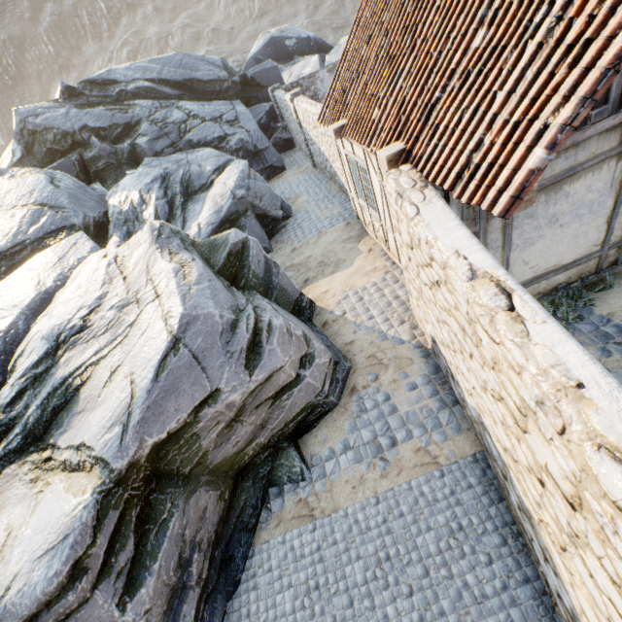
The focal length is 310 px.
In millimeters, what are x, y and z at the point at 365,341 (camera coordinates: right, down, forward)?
(1163, 648, 6586)

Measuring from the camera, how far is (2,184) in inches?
439

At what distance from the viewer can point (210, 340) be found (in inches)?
164

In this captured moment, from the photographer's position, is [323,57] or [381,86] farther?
[323,57]

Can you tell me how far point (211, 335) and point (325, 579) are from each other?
139 inches

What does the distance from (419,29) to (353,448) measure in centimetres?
704

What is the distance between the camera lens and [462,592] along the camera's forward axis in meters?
3.54

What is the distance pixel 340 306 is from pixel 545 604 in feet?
18.6

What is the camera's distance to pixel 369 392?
5.72 metres

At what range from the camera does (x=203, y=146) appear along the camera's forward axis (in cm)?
1550

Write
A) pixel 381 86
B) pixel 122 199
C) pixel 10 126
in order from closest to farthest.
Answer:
pixel 381 86
pixel 122 199
pixel 10 126

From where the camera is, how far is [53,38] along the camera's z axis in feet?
197

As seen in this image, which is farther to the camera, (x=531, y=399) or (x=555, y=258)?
(x=555, y=258)

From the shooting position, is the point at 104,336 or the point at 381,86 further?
the point at 381,86

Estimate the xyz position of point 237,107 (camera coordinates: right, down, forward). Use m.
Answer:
(-3.98, -11.05, 16.88)

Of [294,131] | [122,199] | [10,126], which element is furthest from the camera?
[10,126]

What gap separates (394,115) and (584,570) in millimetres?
6095

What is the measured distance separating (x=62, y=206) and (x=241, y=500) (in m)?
10.4

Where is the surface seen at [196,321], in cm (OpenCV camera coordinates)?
(-154, 14, 420)

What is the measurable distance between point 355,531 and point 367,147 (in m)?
6.51

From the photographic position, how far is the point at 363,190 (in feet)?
26.0

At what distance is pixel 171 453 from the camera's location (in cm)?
398

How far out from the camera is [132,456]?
353 cm
